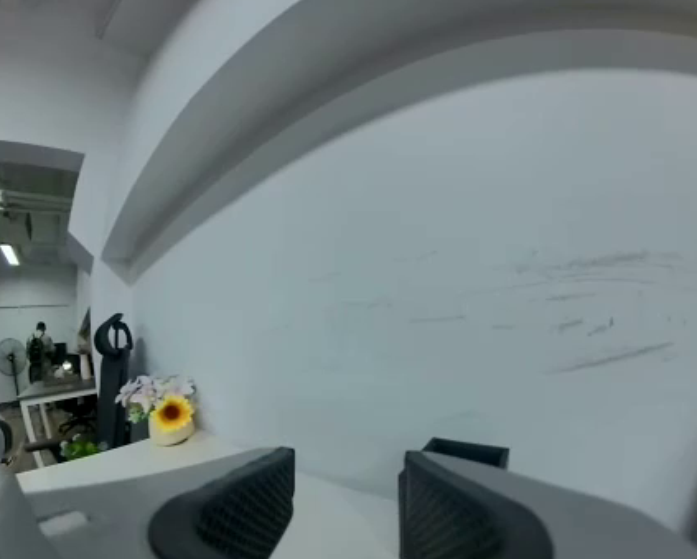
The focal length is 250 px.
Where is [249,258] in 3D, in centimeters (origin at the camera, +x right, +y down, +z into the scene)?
(-19.9, -4.7, 49.0)

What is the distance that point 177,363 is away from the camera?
671 mm

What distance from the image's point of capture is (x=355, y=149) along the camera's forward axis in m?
0.383

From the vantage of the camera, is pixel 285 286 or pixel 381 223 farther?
pixel 285 286

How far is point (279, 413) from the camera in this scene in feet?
1.339

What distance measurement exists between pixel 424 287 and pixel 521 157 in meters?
0.201

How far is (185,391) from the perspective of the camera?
1.709 feet

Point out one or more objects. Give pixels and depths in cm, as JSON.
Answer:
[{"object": "holder", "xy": [467, 452], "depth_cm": 20.8}, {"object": "white wall", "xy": [511, 269], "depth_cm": 25.1}]

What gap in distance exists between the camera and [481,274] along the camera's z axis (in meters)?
0.269

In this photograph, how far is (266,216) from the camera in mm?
476

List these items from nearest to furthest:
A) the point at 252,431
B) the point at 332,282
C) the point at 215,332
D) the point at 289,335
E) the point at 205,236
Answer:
the point at 332,282 → the point at 289,335 → the point at 252,431 → the point at 215,332 → the point at 205,236

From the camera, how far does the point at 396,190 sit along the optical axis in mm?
338

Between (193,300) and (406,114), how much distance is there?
0.647m

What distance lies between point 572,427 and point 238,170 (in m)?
0.752

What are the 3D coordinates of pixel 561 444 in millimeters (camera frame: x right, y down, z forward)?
(242, 173, 187)

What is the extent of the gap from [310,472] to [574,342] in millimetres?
443

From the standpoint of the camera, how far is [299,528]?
21.5 cm

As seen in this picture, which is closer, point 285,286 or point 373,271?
point 373,271
